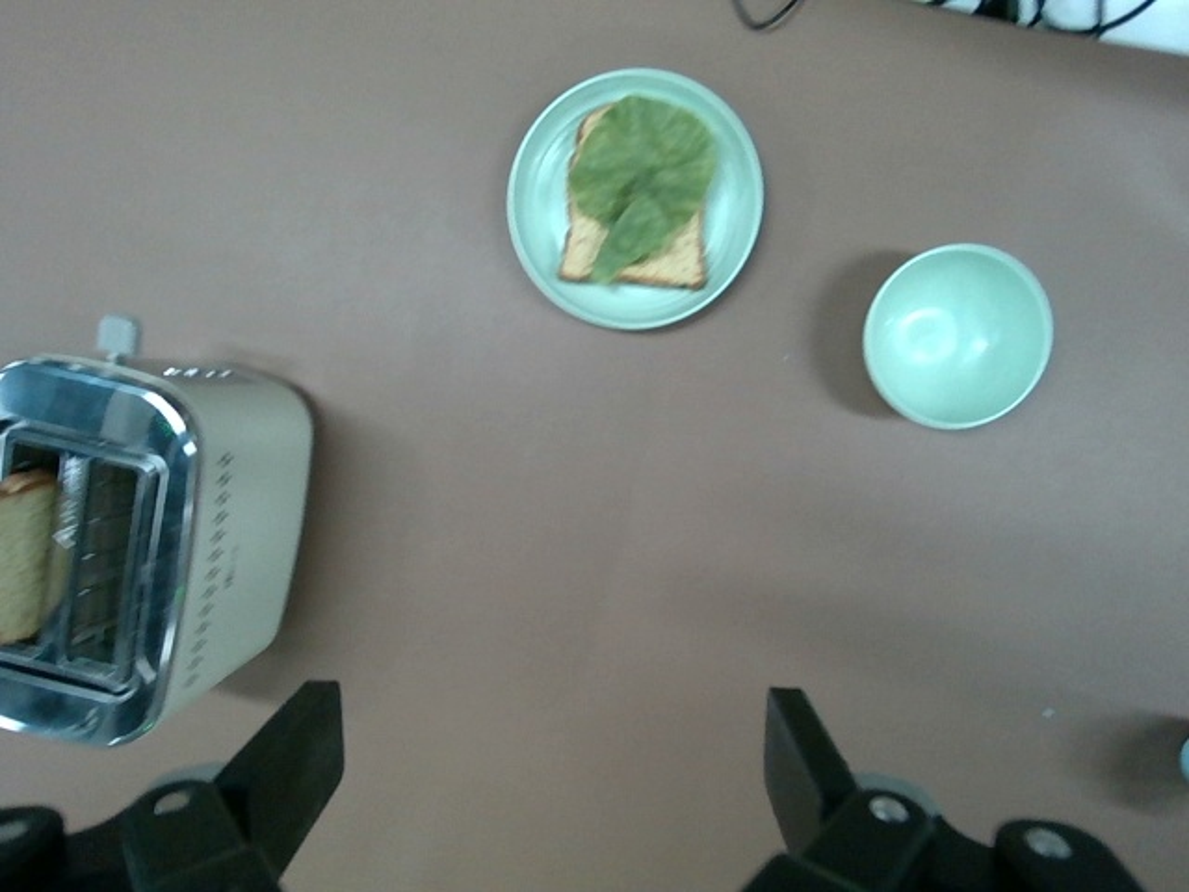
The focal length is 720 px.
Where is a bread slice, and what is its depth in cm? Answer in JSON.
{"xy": [25, 577], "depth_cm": 45.4}
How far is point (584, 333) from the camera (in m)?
0.601
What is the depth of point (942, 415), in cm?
55.6
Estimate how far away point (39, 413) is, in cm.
45.1
